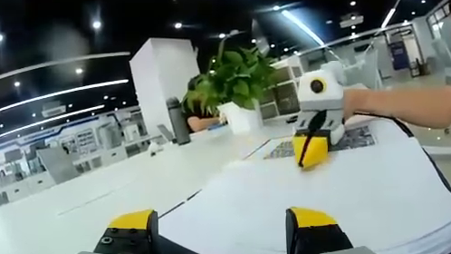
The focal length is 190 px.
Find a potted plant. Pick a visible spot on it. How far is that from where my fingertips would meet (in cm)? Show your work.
Where the fingertips would meet: at (215, 197), depth ≈ 12.4 cm
Potted plant: at (236, 78), depth ≈ 65.3 cm
Forward = object depth − fingertip depth = 65.3 − 12.4 = 52.9 cm
Right of the fingertips ≈ 6.3 cm
Down from the fingertips ≈ -20.6 cm
Total distance = √(forward² + right² + down²) = √(52.9² + 6.3² + (-20.6)²) = 57.1 cm
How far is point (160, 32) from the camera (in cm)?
377.9
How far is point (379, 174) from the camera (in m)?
0.141
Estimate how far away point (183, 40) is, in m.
3.938
